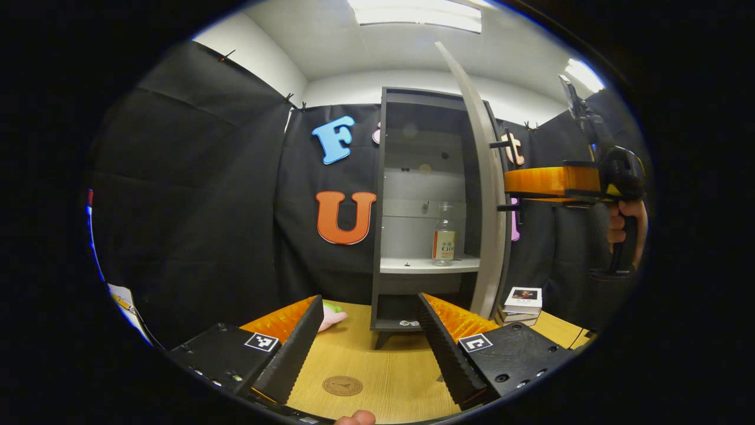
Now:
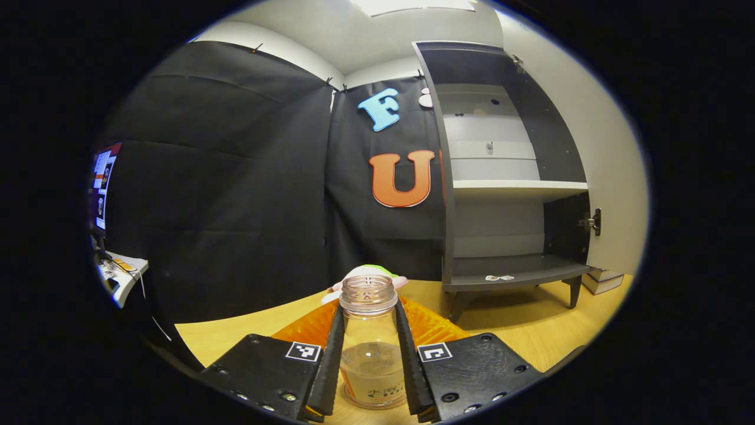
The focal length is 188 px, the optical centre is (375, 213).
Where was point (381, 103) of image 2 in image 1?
[336, 132]
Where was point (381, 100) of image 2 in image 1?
[336, 129]
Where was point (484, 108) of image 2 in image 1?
[432, 163]
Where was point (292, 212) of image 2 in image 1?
[244, 242]
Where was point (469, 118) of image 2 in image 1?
[414, 174]
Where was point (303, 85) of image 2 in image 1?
[262, 103]
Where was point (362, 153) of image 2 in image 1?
[310, 185]
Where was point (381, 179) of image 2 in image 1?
[326, 216]
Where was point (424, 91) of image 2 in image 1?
[381, 125]
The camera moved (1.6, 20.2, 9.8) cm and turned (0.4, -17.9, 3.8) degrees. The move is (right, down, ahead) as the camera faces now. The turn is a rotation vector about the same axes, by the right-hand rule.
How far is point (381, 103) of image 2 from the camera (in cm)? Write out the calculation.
Same point in image 1: (336, 132)
Lens distortion: too large to triangulate
Estimated depth ≈ 90.8 cm
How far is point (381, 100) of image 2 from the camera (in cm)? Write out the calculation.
Same point in image 1: (336, 129)
Lens distortion: too large to triangulate
Estimated depth ≈ 91.0 cm
